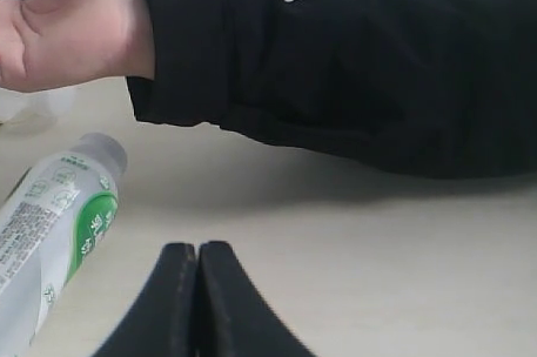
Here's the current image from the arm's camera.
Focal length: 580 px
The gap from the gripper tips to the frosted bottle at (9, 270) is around 19cm.
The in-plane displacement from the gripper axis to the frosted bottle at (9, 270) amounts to 9cm left and 9cm down.
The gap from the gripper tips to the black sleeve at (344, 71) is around 22cm.
